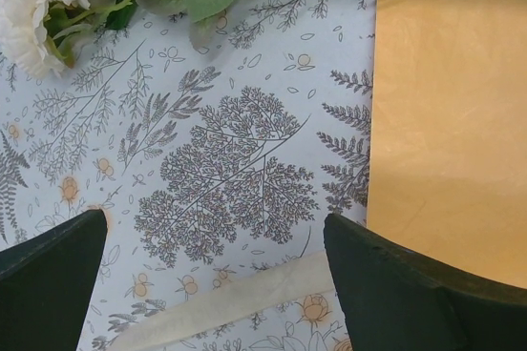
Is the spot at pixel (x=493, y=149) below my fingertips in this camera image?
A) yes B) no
B

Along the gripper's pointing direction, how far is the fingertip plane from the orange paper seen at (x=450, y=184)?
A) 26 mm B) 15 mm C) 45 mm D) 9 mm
C

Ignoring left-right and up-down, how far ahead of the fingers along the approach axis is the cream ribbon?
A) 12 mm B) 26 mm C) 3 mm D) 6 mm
B

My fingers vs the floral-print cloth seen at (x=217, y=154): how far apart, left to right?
Right 1 mm.

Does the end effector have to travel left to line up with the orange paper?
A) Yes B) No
B

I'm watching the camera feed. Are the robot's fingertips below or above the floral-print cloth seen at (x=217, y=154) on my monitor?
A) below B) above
A

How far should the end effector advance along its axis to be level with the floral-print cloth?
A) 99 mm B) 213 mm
A

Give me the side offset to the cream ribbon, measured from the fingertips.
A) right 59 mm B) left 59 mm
A

